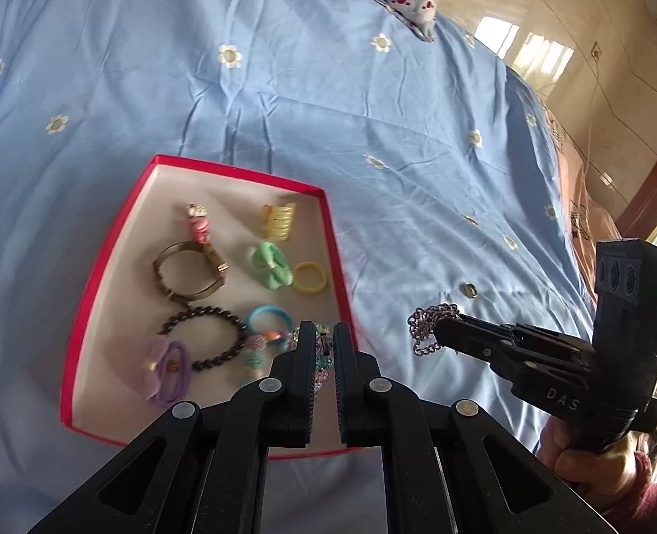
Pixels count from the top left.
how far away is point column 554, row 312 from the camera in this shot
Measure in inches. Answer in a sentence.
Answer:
From the lens, point column 554, row 312 is about 16.3 inches away.
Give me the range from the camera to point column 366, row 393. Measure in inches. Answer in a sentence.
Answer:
The estimated depth of point column 366, row 393 from the camera is 3.1 inches.
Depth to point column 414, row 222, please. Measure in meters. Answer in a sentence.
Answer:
From the viewpoint of this photo, point column 414, row 222 is 0.404 meters away.
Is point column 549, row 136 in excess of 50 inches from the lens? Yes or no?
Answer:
no
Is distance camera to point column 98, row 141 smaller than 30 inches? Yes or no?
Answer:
yes
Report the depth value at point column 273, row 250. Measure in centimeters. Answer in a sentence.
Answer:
Point column 273, row 250 sits 27.7 centimeters from the camera.
